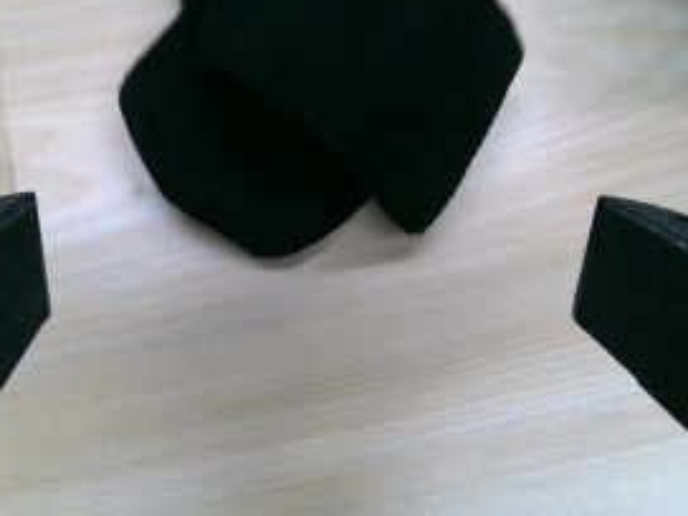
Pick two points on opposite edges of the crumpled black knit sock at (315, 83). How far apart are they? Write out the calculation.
True size ~ 12.3 cm
Endpoints: (125, 83), (509, 83)
Size in the image = 509 - 125 = 384 px
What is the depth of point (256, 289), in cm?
16.8
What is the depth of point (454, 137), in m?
0.16
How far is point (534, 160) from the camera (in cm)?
18.0
